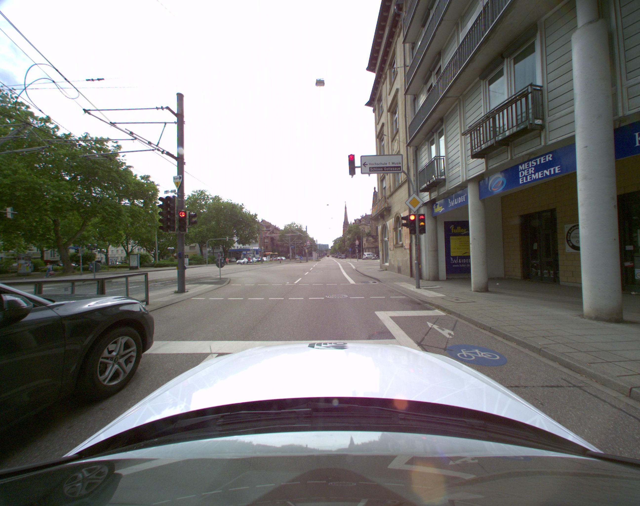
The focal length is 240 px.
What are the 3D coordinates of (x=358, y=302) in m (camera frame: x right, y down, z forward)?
(1.05, 1.53, 7.37)

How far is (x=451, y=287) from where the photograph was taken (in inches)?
375

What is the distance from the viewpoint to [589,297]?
4.74 meters

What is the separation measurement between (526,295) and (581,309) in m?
2.34

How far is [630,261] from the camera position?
8969 mm

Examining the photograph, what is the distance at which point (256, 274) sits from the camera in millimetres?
19678

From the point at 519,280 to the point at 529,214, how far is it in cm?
309

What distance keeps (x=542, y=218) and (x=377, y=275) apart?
9024 millimetres

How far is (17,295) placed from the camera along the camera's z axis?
1.84 meters

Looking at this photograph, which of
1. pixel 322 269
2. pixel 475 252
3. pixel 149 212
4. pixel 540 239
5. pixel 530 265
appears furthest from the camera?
pixel 149 212

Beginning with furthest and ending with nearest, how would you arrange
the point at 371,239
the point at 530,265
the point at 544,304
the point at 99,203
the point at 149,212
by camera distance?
the point at 371,239 > the point at 149,212 > the point at 99,203 > the point at 530,265 > the point at 544,304

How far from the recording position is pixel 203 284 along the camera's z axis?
12.0m

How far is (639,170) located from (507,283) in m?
4.97

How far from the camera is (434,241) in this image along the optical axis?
12039mm

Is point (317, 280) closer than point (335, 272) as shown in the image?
Yes

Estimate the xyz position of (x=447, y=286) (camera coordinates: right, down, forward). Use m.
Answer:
(4.99, 1.42, 9.75)

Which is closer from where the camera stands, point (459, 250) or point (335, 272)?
point (459, 250)

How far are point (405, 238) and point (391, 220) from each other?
3.18 m

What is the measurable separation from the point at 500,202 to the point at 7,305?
51.1ft

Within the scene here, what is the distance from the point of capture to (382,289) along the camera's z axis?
32.4 feet

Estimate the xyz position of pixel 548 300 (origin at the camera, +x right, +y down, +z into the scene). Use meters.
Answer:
(6.03, 1.29, 6.44)

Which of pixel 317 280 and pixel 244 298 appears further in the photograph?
pixel 317 280

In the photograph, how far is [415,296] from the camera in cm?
827
